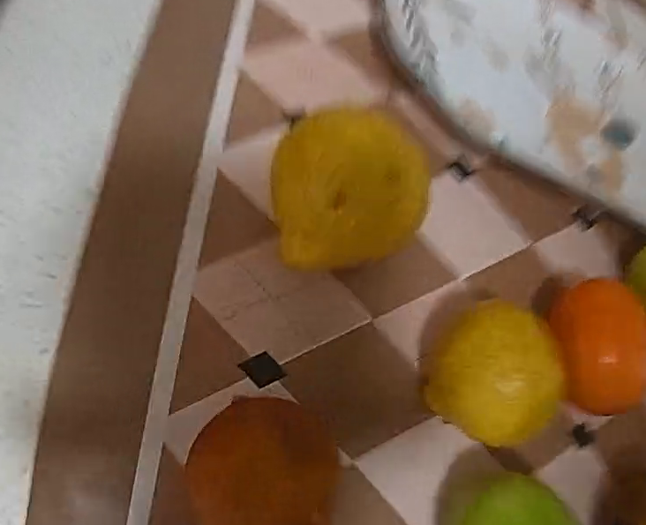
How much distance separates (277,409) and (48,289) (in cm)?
10.6

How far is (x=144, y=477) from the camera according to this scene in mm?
181

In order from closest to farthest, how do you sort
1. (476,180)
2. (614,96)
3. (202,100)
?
(202,100) < (476,180) < (614,96)

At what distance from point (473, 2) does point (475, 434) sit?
257 mm

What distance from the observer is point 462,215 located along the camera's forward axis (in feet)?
0.84

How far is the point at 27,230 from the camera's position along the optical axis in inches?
7.92

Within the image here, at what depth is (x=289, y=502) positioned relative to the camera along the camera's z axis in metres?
0.14

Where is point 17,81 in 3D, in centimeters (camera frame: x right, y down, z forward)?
(-14.0, -9.7, 22.4)

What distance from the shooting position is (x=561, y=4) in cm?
31.2

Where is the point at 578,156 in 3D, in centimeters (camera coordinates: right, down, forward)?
(14.8, -6.7, 28.5)

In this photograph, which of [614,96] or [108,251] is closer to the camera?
[108,251]

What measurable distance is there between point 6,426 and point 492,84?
292 millimetres

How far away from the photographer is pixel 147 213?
0.22m

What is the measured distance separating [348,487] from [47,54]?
24.6cm

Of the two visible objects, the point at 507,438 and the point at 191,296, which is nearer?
the point at 507,438

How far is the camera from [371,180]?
181 millimetres

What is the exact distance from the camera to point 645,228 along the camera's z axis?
0.883 feet

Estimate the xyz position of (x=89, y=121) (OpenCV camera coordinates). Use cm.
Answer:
(-10.1, -6.9, 22.5)

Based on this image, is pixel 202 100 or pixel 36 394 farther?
pixel 202 100

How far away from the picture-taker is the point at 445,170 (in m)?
0.26

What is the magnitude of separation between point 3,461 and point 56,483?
24 mm

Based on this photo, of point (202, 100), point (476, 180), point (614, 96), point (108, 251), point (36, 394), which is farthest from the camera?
point (614, 96)

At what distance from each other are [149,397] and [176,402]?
10 millimetres
